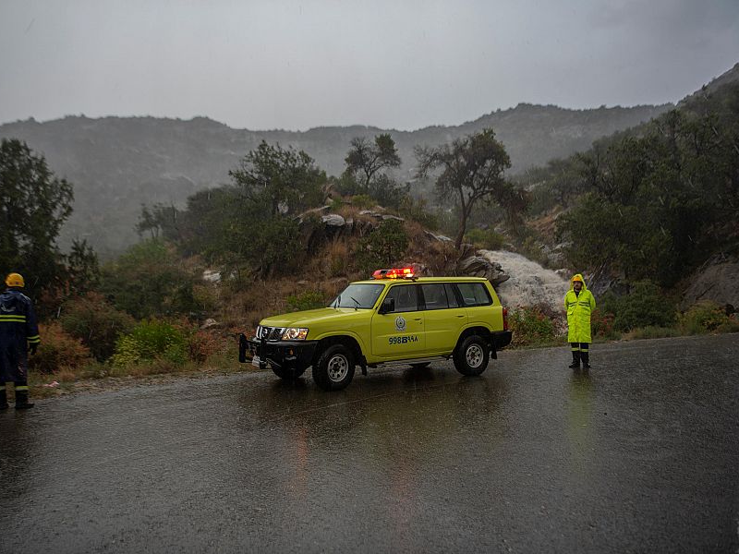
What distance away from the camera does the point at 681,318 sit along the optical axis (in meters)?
19.5

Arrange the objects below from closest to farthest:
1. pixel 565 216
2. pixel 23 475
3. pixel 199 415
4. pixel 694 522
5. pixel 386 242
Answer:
pixel 694 522, pixel 23 475, pixel 199 415, pixel 386 242, pixel 565 216

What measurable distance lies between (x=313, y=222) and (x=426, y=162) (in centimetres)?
1153

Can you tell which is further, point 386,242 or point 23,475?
point 386,242

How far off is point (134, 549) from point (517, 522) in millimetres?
2703

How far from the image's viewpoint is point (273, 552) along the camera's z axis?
10.8 feet

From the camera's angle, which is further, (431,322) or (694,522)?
(431,322)

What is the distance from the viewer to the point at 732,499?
4.06 m

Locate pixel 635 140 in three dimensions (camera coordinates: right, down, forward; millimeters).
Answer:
(15968, -8203, 30414)

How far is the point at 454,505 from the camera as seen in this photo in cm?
397

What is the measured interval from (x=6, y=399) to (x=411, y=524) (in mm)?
6899

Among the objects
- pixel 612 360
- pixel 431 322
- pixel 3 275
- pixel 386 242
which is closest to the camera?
pixel 431 322

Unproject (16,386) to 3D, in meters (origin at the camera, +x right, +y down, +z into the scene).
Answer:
(-5.14, 1.59, 7.13)

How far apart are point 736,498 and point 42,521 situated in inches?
215

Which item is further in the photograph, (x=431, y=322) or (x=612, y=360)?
(x=612, y=360)

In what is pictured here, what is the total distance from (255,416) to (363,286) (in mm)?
3525

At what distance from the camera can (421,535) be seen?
3.52 m

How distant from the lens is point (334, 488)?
4311 mm

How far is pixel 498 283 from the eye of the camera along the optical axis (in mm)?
28232

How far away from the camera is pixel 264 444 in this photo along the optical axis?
5501 millimetres

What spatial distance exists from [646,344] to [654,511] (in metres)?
11.2

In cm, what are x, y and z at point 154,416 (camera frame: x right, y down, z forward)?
(-292, 190, 671)

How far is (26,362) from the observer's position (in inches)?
287
